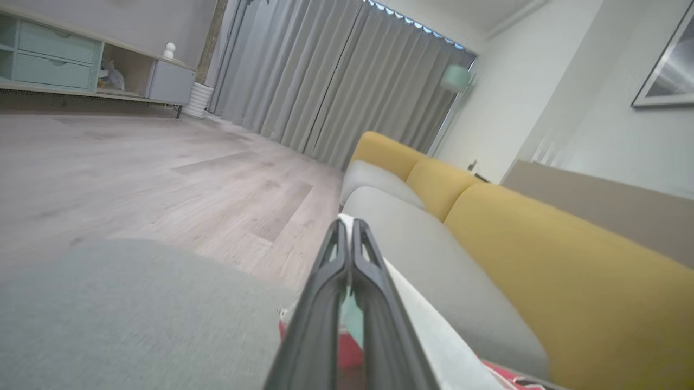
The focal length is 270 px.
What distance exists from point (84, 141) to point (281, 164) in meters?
1.441

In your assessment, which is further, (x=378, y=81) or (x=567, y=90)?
(x=378, y=81)

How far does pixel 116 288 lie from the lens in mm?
285

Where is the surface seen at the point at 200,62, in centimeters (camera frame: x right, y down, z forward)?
(-152.2, -150.9, 271.1)

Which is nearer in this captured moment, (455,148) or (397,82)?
(455,148)

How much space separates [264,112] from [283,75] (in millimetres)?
523

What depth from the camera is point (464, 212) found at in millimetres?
1463

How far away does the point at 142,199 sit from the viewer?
1088 mm

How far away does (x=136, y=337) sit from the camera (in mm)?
243

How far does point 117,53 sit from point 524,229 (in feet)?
9.369

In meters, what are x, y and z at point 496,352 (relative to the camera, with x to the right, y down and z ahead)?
(0.339, 0.333, 0.587)

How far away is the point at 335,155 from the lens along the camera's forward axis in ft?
11.872

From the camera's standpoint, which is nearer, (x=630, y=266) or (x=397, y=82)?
(x=630, y=266)

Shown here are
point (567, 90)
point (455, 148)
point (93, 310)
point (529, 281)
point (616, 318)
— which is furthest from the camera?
point (455, 148)

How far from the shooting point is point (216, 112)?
345.9cm

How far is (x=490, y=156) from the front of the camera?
6.614 feet

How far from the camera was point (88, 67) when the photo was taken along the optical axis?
1468mm

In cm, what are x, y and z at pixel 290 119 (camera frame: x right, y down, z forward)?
(-72.9, -113.9, 348.0)

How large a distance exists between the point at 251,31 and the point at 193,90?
1191 millimetres

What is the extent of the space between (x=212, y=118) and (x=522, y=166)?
322.4 centimetres

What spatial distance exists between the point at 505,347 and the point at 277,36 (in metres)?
3.776

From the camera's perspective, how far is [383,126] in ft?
11.519

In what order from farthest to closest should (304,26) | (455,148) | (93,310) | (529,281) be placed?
(304,26)
(455,148)
(529,281)
(93,310)
